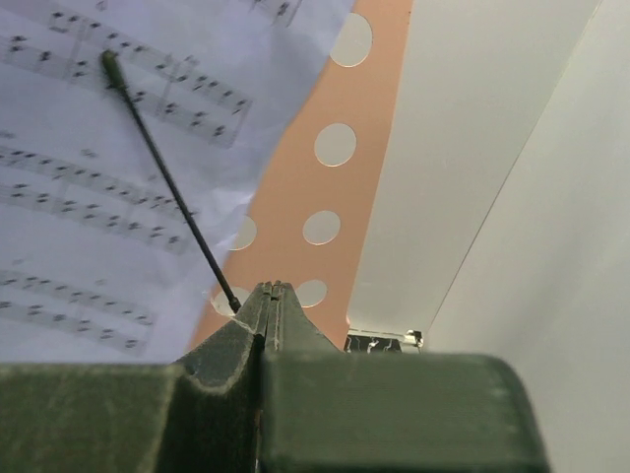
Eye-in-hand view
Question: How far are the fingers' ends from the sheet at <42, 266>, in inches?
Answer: 4.0in

